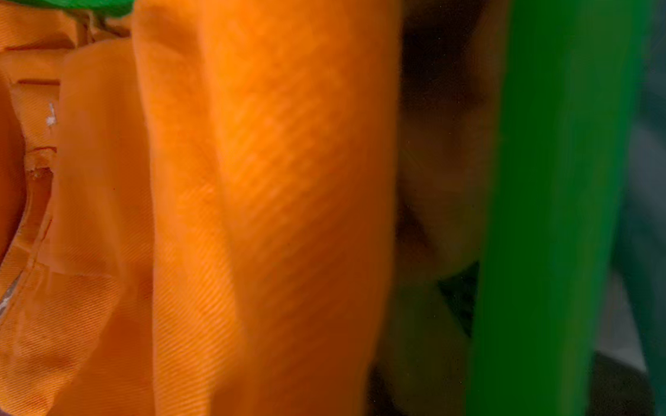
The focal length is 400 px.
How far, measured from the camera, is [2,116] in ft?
0.844

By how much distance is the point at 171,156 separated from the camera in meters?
0.098

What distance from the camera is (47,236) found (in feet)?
0.712

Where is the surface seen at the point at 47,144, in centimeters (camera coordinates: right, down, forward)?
(-17.5, -3.6, 25.0)

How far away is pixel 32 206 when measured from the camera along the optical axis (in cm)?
24.8

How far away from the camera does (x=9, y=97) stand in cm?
25.5

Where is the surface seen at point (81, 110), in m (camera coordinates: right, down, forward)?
(-0.118, -0.042, 0.192)

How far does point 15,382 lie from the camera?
0.208 m

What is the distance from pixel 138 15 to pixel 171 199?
0.153 ft

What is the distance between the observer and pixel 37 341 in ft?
0.665

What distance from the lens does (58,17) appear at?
236mm

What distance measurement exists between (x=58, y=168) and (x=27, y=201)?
72mm

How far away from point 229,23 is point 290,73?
0.037 feet

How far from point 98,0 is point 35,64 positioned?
59 millimetres

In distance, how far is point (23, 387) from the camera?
20.6 centimetres

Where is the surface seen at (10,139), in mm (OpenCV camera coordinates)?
(-204, -40, 260)
